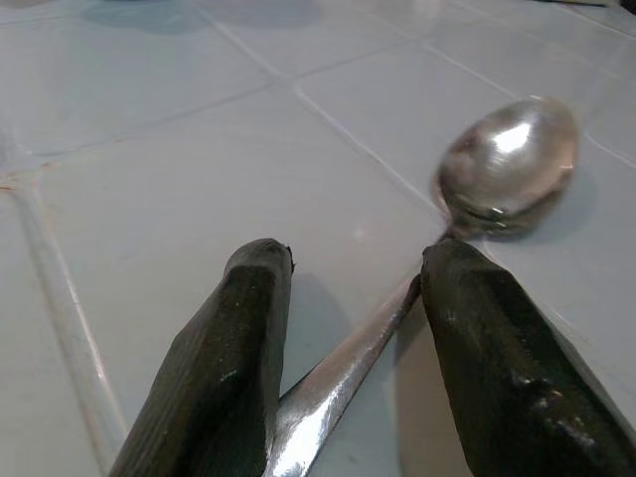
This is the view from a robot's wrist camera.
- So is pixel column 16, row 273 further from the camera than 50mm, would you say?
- Yes.
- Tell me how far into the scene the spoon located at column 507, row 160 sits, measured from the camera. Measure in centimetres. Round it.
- 12cm.
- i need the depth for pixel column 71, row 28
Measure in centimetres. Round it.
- 20cm.
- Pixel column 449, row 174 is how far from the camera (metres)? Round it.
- 0.14m.
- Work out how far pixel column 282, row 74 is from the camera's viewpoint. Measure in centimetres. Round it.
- 19cm.
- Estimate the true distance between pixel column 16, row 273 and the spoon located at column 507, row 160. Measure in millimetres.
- 144mm.
